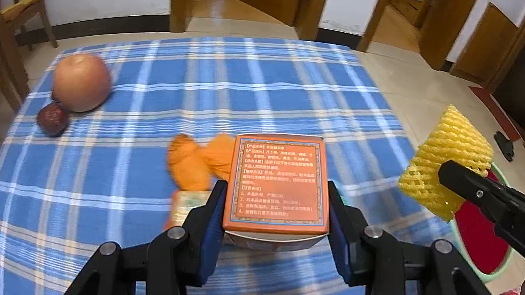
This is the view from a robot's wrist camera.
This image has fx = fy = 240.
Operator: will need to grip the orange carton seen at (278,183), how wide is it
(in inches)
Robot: 1.7 in
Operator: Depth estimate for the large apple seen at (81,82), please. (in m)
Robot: 0.192 m
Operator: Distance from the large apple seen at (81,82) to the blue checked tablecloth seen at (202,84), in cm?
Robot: 14.9 cm
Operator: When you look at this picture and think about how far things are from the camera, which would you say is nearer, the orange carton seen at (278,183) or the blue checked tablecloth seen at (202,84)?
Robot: the orange carton
